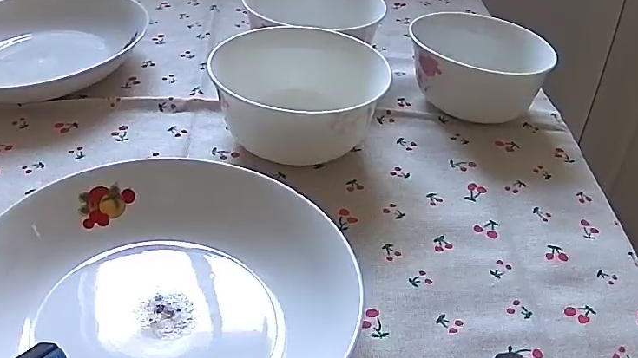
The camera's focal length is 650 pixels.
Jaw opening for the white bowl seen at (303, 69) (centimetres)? 9.7 centimetres, roughly.
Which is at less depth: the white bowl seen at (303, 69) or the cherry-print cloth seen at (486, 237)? That's the cherry-print cloth.
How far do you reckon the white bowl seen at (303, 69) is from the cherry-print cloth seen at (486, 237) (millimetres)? It comes to 164 millimetres.
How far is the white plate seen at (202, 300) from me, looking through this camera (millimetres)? Maybe 293 millimetres.
